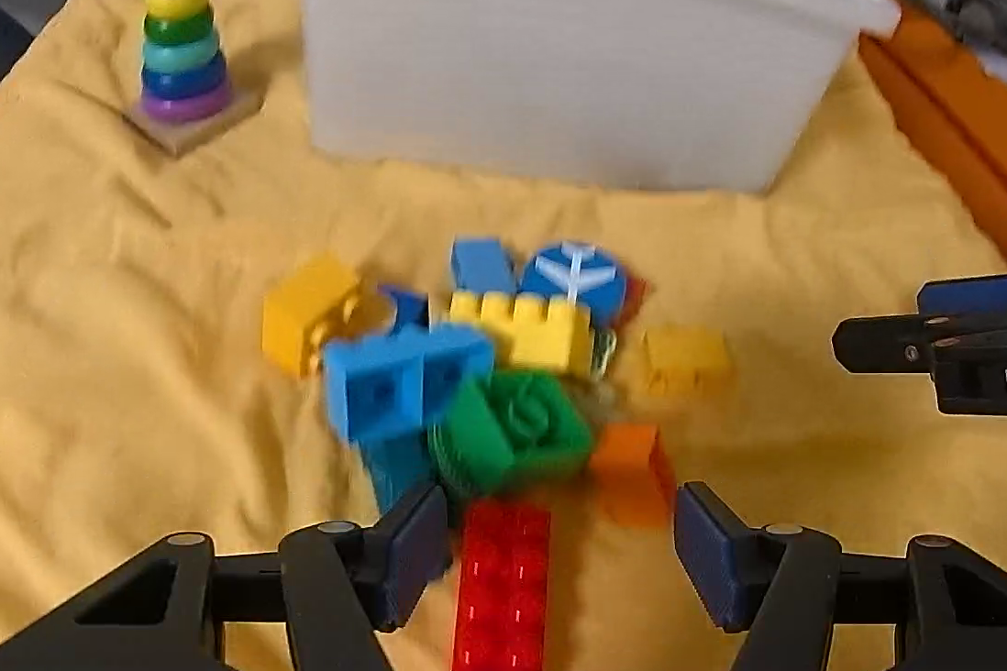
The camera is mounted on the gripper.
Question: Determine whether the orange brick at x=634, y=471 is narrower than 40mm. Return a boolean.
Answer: true

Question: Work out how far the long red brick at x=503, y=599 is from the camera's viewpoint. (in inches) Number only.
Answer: 6.5

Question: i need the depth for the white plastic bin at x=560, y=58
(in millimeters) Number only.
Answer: 267

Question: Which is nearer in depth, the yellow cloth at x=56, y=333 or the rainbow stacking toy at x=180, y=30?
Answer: yellow cloth

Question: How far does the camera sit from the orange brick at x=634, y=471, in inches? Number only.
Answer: 7.9

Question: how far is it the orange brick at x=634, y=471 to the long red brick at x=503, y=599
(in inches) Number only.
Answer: 2.2

